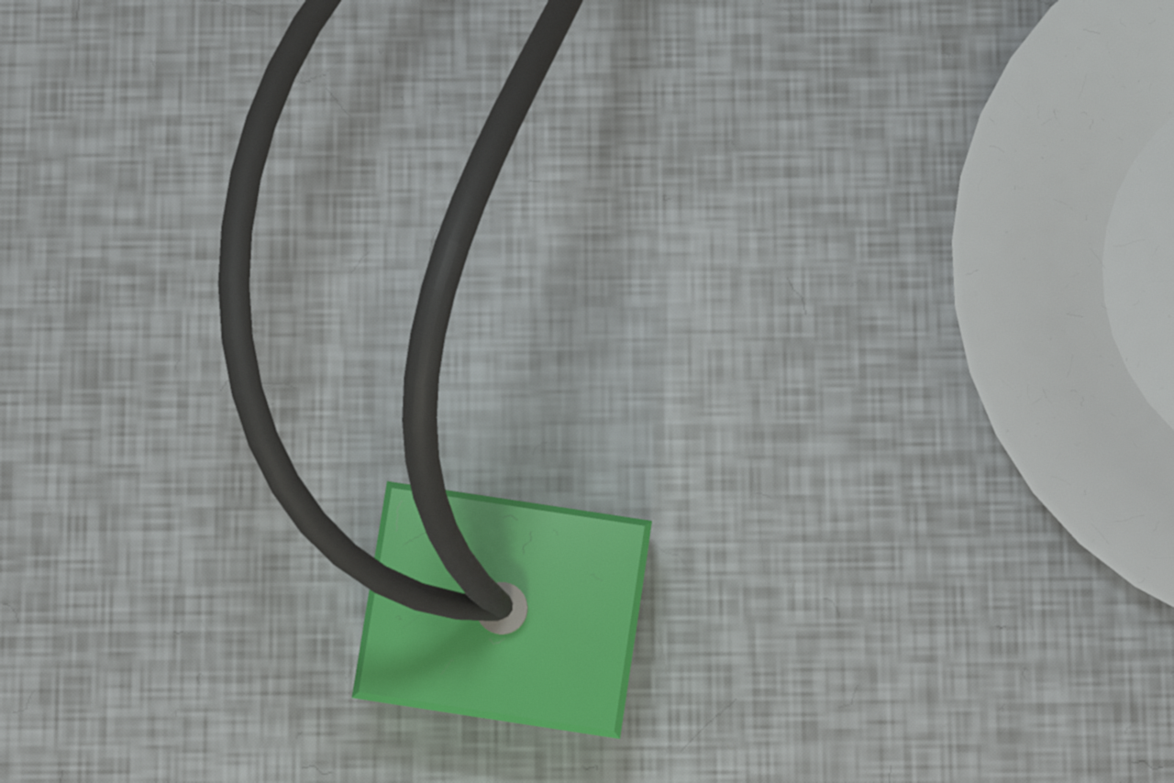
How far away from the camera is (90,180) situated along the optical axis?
29.10 inches

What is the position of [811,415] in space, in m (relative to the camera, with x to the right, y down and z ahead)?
(0.071, 0.008, 0.727)

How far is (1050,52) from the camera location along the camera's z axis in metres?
0.72

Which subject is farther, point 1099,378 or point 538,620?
point 1099,378

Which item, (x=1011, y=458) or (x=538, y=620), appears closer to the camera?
(x=538, y=620)

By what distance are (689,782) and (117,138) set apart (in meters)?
0.27

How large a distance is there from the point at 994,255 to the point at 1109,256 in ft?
0.14

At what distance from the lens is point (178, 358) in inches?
28.79

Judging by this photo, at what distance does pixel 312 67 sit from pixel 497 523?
17.4cm

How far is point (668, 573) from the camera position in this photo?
2.364 feet

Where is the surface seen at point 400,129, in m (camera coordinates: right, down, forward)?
(-0.060, -0.084, 0.740)

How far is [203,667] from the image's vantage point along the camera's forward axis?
718mm

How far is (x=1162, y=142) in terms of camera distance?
733mm

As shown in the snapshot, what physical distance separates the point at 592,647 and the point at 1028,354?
0.17m

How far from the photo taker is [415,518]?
666 millimetres

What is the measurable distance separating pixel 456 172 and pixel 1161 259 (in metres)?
0.23

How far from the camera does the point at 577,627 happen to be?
66.2cm

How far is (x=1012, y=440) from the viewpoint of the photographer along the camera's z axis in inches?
27.59

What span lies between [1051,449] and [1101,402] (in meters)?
0.03

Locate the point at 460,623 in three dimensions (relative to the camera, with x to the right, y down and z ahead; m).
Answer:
(-0.036, 0.066, 0.662)
